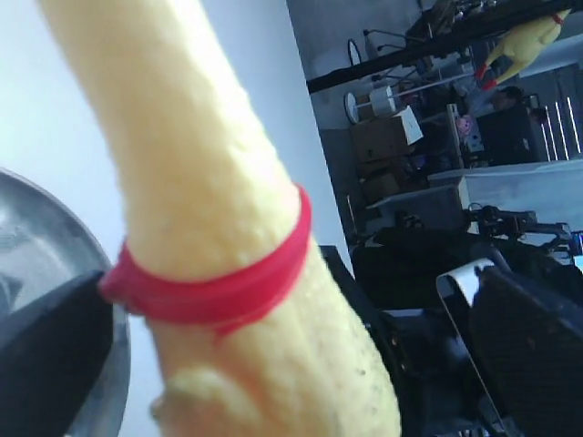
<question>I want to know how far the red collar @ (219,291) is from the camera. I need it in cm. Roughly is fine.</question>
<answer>9 centimeters.</answer>
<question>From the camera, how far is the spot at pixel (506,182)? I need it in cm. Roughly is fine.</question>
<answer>353 centimeters.</answer>
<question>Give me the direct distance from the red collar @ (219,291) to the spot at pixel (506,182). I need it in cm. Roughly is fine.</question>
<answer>384 centimeters.</answer>
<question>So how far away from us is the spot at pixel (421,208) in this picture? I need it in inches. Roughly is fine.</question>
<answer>137 inches.</answer>
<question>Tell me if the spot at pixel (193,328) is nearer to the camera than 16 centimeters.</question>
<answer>Yes.</answer>
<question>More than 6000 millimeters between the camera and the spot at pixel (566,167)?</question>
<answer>No.</answer>
